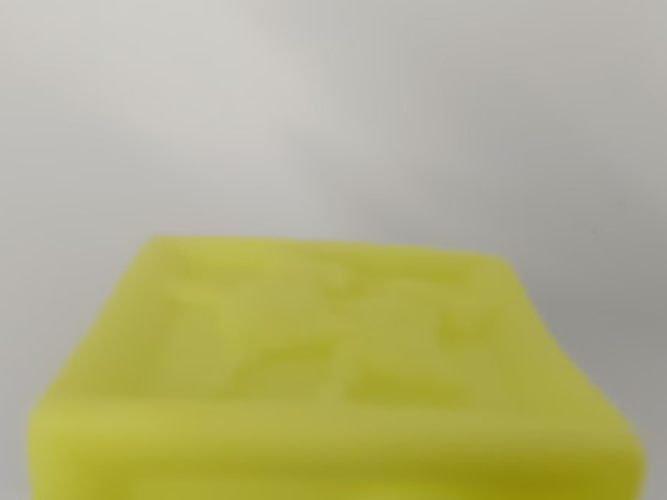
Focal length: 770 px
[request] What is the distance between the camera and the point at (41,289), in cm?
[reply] About 23.0 cm
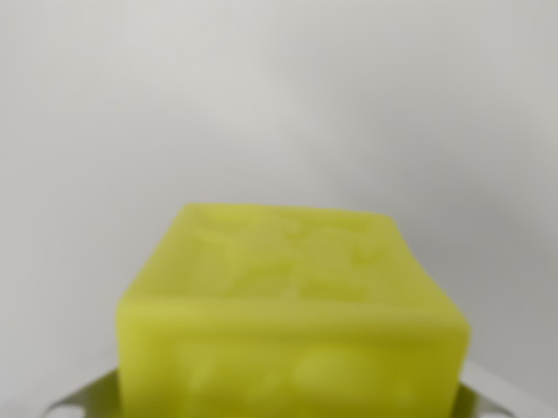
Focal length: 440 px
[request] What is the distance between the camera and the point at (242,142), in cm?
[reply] About 28.7 cm
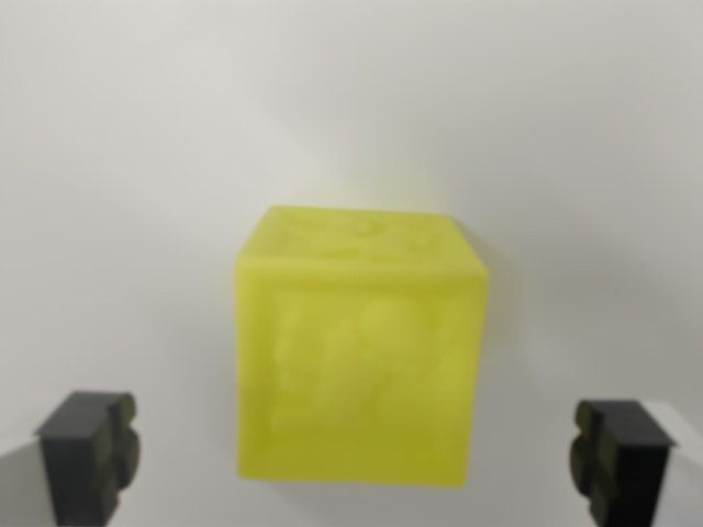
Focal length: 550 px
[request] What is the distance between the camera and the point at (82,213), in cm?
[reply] About 16.2 cm
